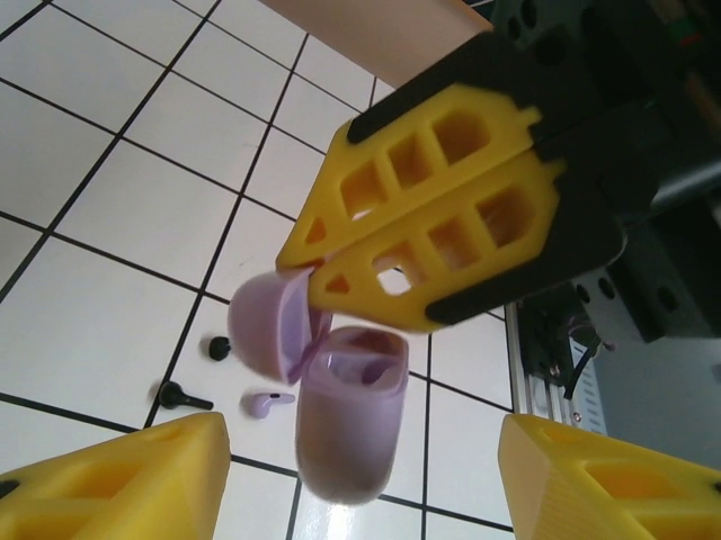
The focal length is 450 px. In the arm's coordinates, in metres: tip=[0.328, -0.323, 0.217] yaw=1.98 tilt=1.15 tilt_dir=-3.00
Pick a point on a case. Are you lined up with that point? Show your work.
Case: at (349, 410)
Going straight down, the gripper lands at: (364, 434)
Error right in the picture ≈ -0.011 m
Error up in the picture ≈ -0.001 m
Picture right, in the arm's axes = (cos(yaw), sin(yaw)) = (cos(1.98), sin(1.98)) = (-0.398, 0.917)
Picture up, in the arm's axes = (-sin(yaw), cos(yaw)) = (-0.917, -0.398)
Move = error right × picture right + error up × picture up = -0.011 × (-0.398, 0.917) + (-0.001) × (-0.917, -0.398) = (0.005, -0.010) m
Target = tip + move = (0.328, -0.323) + (0.005, -0.010) = (0.333, -0.333) m
Distance to move = √(0.005² + (-0.010)²) = 0.011 m
Lined up (within 0.02 m)? 0.011 < 0.02, so yes
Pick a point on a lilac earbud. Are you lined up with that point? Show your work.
Lilac earbud: at (265, 404)
Going straight down, the gripper lands at: (364, 434)
Error right in the picture ≈ 0.043 m (as if seen from straight overhead; perspective puts the point's pixel left of the landing spot)
Error up in the picture ≈ 0.073 m
Picture right, in the arm's axes = (cos(yaw), sin(yaw)) = (cos(1.98), sin(1.98)) = (-0.398, 0.917)
Picture up, in the arm's axes = (-sin(yaw), cos(yaw)) = (-0.917, -0.398)
Move = error right × picture right + error up × picture up = 0.043 × (-0.398, 0.917) + 0.073 × (-0.917, -0.398) = (-0.084, 0.010) m
Target = tip + move = (0.328, -0.323) + (-0.084, 0.010) = (0.244, -0.313) m
Distance to move = √((-0.084)² + 0.010²) = 0.085 m
Lined up (within 0.02 m)? 0.085 ≥ 0.02, so no
